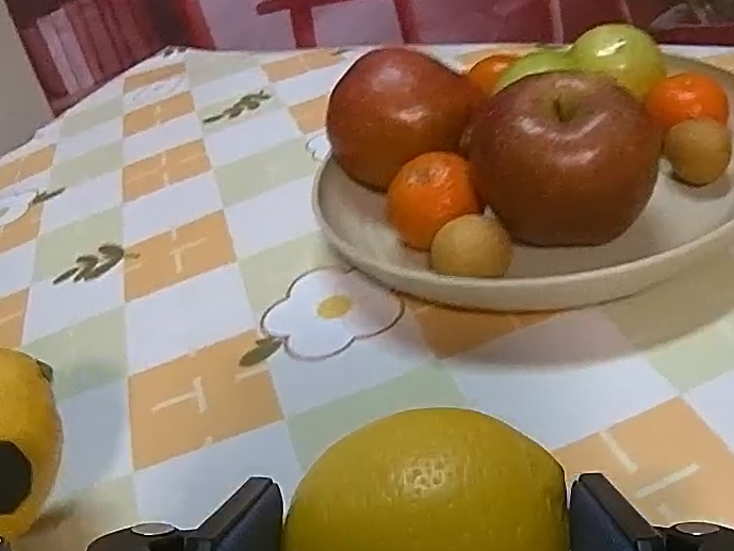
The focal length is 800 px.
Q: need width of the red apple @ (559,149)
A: 6.5 cm
